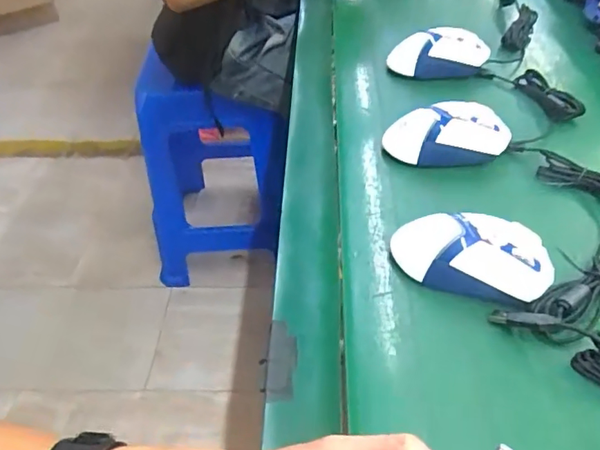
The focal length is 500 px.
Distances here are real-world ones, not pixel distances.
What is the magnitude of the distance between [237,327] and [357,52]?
2.508 feet

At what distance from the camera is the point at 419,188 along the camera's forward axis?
50.1 cm

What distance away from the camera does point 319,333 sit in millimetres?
376

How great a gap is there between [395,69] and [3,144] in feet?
6.830

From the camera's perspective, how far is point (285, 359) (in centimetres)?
36.2

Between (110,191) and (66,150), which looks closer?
(110,191)

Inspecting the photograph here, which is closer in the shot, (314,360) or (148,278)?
(314,360)

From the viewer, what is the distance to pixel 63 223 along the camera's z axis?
1793mm

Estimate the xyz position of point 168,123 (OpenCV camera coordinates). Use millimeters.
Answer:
(-320, -248, 1221)

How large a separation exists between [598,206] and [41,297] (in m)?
1.521

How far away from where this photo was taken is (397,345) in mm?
376

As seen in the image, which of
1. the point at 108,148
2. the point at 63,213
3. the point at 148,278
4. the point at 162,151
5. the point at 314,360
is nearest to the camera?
the point at 314,360

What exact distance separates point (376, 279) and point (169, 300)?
111.3cm

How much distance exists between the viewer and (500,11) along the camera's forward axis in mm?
874

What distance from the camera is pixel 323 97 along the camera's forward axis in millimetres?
664

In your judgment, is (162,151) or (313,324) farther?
(162,151)

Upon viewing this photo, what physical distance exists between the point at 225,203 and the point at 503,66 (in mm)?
1260

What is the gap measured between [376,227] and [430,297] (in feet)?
0.293

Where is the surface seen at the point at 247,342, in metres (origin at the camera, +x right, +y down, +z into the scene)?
(-0.135, 0.304, 1.298)

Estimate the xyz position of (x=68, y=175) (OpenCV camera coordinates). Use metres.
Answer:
(-0.894, -0.191, 1.937)

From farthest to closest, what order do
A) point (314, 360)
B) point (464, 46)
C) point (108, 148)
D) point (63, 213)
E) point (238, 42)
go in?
point (108, 148) > point (63, 213) > point (238, 42) > point (464, 46) > point (314, 360)

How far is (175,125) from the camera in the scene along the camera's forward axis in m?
1.215

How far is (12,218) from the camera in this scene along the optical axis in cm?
184.2
